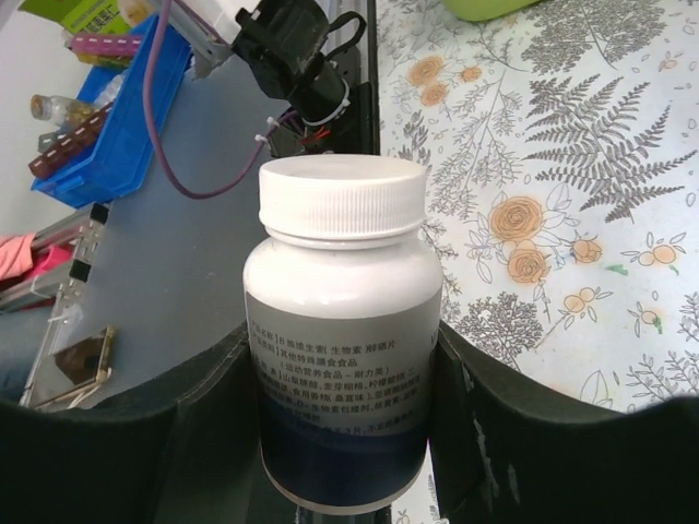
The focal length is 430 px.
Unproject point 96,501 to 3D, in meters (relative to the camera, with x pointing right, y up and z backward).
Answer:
(-0.032, -0.029, -0.053)

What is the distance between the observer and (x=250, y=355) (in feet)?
0.37

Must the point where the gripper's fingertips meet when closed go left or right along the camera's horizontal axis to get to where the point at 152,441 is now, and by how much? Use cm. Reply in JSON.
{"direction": "left", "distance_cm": 2.6}

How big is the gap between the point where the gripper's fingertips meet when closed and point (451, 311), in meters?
0.19

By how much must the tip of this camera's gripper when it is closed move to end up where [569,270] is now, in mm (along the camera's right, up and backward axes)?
(153, 17, -144)

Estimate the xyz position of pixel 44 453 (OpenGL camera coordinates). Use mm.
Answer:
(-32, -19, -44)

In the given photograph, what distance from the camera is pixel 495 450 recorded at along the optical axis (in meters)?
0.07

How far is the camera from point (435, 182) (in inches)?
15.13

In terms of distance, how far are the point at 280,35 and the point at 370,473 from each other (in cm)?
39.0

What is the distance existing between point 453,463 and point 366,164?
7.4cm

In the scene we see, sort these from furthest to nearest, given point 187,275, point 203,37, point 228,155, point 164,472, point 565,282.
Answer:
point 203,37, point 228,155, point 187,275, point 565,282, point 164,472

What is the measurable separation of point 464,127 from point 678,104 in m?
0.16

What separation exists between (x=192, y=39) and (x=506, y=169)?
629 millimetres

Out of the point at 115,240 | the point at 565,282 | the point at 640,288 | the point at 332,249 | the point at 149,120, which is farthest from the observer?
the point at 115,240

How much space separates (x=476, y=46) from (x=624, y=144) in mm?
192

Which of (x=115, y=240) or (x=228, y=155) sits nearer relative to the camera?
(x=228, y=155)

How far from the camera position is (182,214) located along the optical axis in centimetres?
59.2

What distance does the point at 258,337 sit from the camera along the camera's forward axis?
10.2cm

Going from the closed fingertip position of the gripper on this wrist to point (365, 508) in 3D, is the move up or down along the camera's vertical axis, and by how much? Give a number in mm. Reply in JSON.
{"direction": "down", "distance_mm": 43}

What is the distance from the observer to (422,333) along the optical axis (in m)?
0.10

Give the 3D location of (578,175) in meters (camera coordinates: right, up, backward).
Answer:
(0.170, 0.068, -0.318)

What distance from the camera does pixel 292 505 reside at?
329 mm

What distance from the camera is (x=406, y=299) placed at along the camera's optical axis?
0.09 m

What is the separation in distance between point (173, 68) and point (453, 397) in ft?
2.81

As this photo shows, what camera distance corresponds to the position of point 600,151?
316mm

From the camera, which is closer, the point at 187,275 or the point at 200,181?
the point at 187,275

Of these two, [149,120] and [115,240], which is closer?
[149,120]
